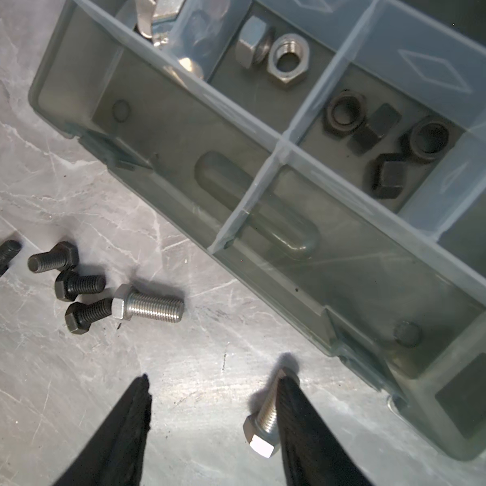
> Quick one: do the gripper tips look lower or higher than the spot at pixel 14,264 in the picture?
lower
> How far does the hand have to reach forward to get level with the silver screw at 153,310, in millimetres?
93
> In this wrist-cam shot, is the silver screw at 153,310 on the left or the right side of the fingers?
left
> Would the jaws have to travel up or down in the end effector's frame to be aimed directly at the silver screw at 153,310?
down
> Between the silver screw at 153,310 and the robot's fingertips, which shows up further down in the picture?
the robot's fingertips
